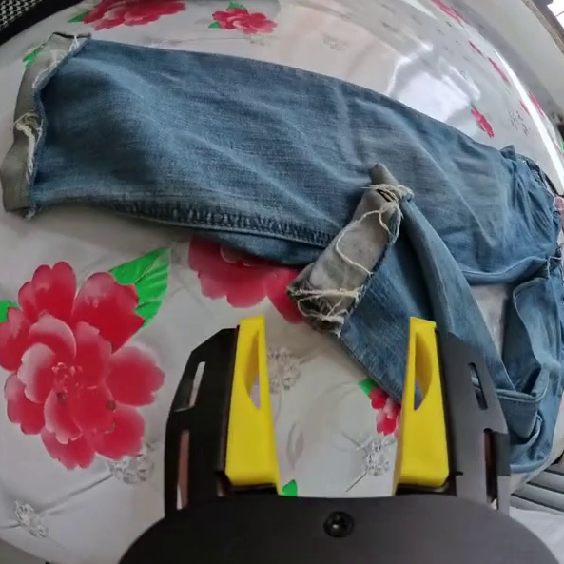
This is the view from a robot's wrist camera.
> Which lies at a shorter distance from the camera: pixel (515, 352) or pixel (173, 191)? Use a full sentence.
From the camera's viewpoint, the closer of pixel (515, 352) and pixel (173, 191) is pixel (173, 191).
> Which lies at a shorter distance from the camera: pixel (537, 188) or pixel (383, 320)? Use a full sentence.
From the camera's viewpoint, the closer of pixel (537, 188) and pixel (383, 320) is pixel (383, 320).
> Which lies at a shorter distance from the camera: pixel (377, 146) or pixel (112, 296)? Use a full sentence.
From the camera's viewpoint, the closer of pixel (377, 146) and pixel (112, 296) is pixel (112, 296).
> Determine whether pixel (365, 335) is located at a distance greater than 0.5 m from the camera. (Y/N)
N.
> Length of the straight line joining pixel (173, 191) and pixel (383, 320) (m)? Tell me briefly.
Straight-line distance, pixel (173, 191) to pixel (383, 320): 0.195 m.
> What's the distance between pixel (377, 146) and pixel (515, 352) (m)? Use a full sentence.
The actual distance between pixel (377, 146) and pixel (515, 352) is close to 0.360 m.
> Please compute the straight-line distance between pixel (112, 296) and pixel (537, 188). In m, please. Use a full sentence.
The vector from pixel (112, 296) to pixel (537, 188) has a length of 0.788 m.
